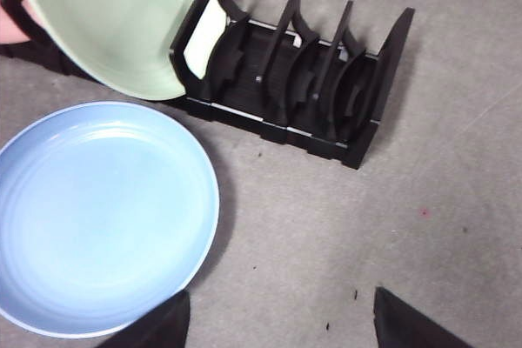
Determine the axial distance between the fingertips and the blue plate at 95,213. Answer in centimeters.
It's 21.1cm.
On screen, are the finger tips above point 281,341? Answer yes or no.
Yes.
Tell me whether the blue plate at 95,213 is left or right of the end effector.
Left, no doubt.
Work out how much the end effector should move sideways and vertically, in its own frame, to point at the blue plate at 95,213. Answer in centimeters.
Go 16.0cm left and 5.6cm down.
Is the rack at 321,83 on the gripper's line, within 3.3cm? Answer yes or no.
no
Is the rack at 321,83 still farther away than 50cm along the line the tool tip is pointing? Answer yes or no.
no
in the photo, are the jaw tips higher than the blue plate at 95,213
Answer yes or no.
No.
